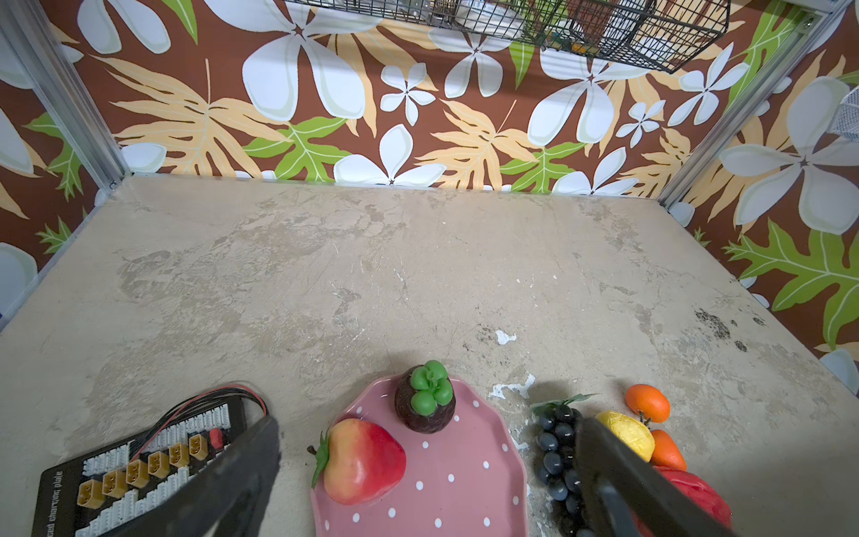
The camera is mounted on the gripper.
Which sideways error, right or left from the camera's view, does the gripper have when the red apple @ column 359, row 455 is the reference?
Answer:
Right.
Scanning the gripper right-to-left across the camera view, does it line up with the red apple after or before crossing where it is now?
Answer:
After.
